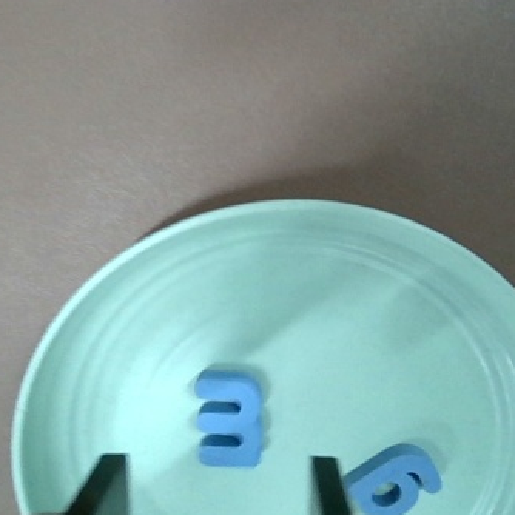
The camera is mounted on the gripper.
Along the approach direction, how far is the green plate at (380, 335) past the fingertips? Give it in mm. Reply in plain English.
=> 56mm ahead.
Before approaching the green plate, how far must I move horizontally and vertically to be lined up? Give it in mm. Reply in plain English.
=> 55mm right and 37mm up should do it.
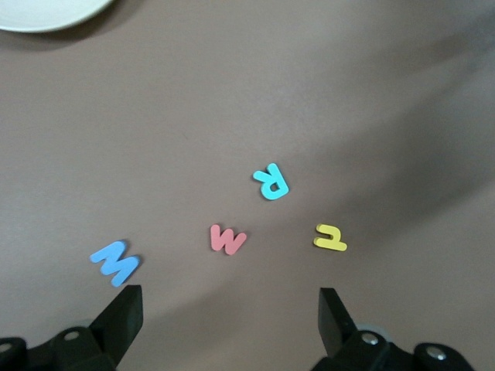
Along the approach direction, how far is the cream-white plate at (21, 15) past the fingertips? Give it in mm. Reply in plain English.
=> 121mm ahead.
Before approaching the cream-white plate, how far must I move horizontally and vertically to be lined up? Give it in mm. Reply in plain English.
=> 194mm left and 207mm up should do it.
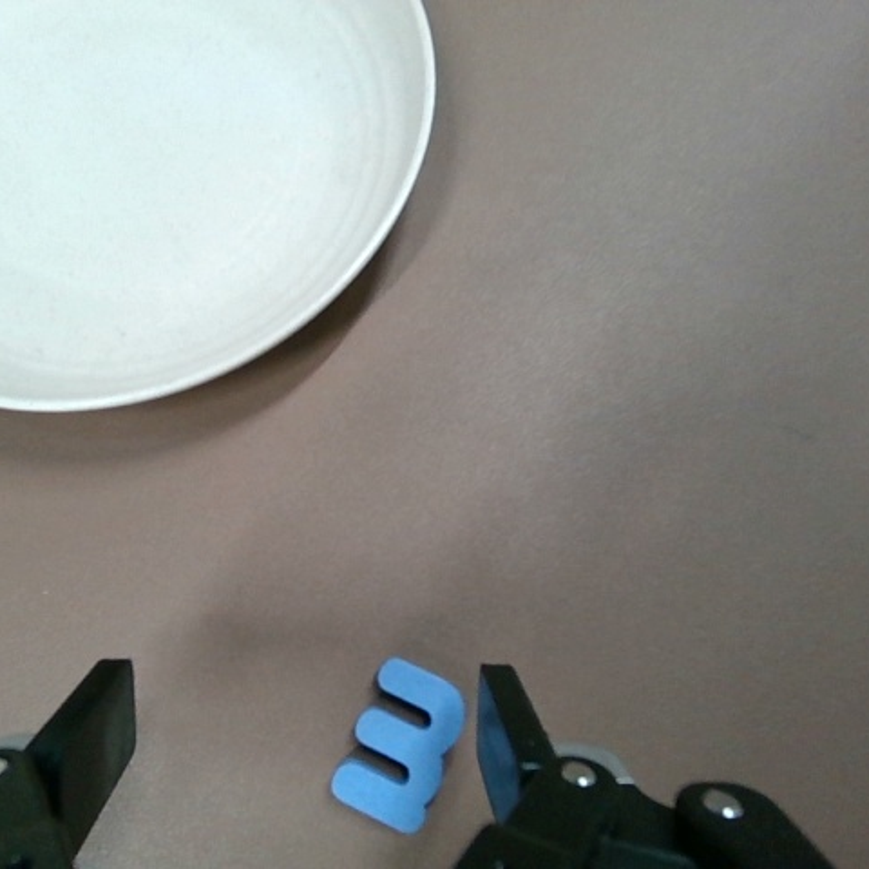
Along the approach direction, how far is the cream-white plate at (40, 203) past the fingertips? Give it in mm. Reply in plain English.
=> 70mm ahead.
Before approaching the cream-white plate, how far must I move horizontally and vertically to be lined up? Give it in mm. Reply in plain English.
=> 88mm left and 133mm up should do it.
